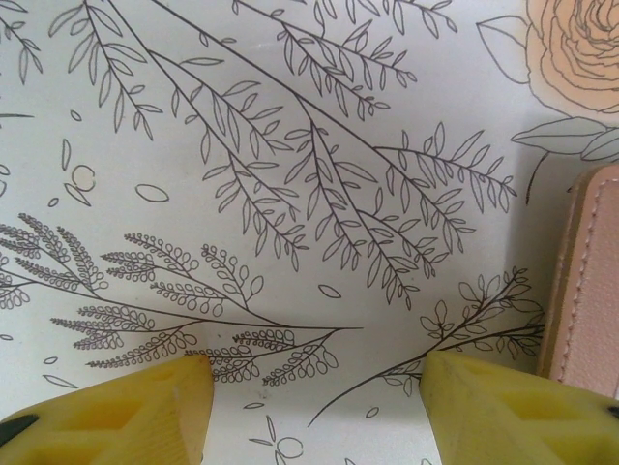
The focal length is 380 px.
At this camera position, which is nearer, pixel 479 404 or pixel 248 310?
pixel 479 404

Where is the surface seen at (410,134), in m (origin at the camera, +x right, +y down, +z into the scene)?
(0.021, -0.022, 0.083)

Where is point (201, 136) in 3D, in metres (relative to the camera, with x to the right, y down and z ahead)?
(-0.025, -0.022, 0.085)

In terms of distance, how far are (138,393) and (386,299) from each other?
0.056 metres

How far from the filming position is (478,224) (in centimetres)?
8.5

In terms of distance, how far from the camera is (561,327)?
8.4 centimetres

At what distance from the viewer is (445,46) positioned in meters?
0.079

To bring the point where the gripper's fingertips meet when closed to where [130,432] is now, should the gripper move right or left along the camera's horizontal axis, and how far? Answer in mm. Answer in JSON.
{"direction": "left", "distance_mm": 31}

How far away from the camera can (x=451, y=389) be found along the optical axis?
0.253 ft

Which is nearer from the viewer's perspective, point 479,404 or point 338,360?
point 479,404

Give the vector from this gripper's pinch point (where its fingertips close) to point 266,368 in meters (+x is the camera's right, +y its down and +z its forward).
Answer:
(-0.013, 0.000, 0.001)

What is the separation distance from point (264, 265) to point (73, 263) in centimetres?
4.7

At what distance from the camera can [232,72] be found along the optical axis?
82 millimetres

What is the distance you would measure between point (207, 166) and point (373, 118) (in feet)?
0.127

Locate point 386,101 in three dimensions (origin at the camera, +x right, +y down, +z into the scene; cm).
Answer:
(1.6, -2.9, 8.2)

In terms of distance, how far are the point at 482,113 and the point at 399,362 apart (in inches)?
2.39

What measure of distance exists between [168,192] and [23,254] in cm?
4.1

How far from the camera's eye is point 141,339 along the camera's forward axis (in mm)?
94

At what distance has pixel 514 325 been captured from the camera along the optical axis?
8.9 cm

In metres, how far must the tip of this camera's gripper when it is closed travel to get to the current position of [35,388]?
0.076

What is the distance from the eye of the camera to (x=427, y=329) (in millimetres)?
91

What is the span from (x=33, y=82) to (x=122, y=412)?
0.074 meters

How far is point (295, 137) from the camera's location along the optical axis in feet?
0.275
